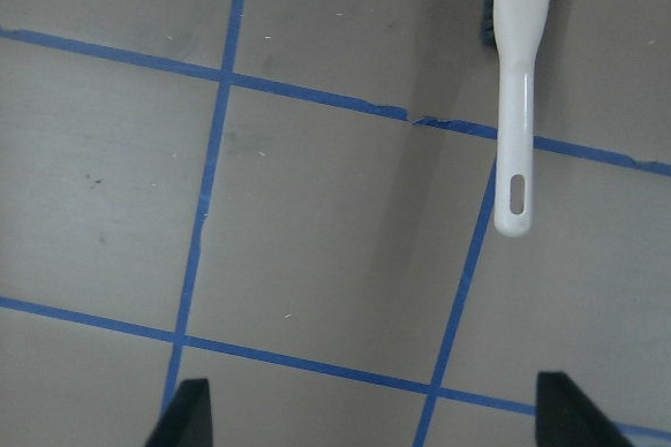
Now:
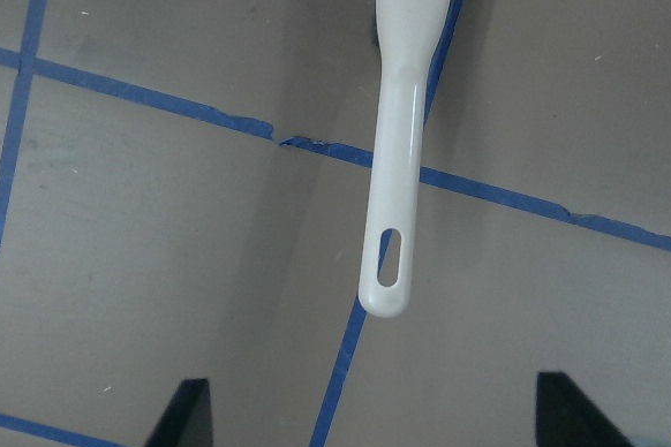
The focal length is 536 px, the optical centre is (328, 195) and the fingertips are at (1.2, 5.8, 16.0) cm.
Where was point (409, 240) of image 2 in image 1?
[531, 181]
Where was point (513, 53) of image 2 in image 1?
[587, 44]
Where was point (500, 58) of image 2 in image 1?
[577, 48]
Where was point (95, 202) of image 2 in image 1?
[277, 176]
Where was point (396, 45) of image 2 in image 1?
[511, 46]
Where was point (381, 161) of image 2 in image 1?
[505, 128]
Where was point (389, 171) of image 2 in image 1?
[512, 134]
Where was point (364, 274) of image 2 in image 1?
[499, 207]
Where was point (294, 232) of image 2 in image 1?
[425, 188]
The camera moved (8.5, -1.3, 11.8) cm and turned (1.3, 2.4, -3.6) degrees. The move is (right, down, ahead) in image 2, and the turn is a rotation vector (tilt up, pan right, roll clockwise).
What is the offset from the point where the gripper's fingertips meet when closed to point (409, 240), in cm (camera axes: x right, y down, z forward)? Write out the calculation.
Same point in image 1: (531, 181)
Lens distortion: small
Without the rotation = (531, 181) rotated by (-1.3, -2.4, 3.6) degrees = (506, 205)
Shift in x = 506 - 409 = 97 px
Pixels from centre = 506 - 328 = 178 px
Depth = (focal length * move right - pixels from centre * move ahead) / shift = (536 * 8.5 - 178 * 11.8) / 97 = (4556 - 2100.4) / 97 = 2455.6 / 97 = 25.3 cm
Right of the camera = (x - centre x) * depth / focal length = (409 - 328) * 25.3 / 536 = 3.8 cm
Down from the camera = (y - centre y) * depth / focal length = (240 - 195) * 25.3 / 536 = 2.1 cm
From the fingertips = (right, down, depth) - fingertips = (3.8, 2.1, 25.3) - (1.2, 5.8, 16.0) = (2.6, -3.7, 9.3) cm
Between the fingers? no
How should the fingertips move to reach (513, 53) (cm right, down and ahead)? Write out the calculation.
Same point in image 1: (587, 44)
Lens distortion: small
Without the rotation = (587, 44) rotated by (-1.3, -2.4, 3.6) degrees = (567, 75)
Shift in x = 567 - 513 = 54 px
Pixels from centre = 567 - 328 = 239 px
Depth = (focal length * move right - pixels from centre * move ahead) / shift = (536 * 8.5 - 239 * 11.8) / 54 = (4556 - 2820.2) / 54 = 1735.8 / 54 = 32.1 cm
Right of the camera = (x - centre x) * depth / focal length = (513 - 328) * 32.1 / 536 = 11.1 cm
Down from the camera = (y - centre y) * depth / focal length = (53 - 195) * 32.1 / 536 = -8.5 cm
From the fingertips = (right, down, depth) - fingertips = (11.1, -8.5, 32.1) - (1.2, 5.8, 16.0) = (9.9, -14.3, 16.1) cm
Between the fingers? no
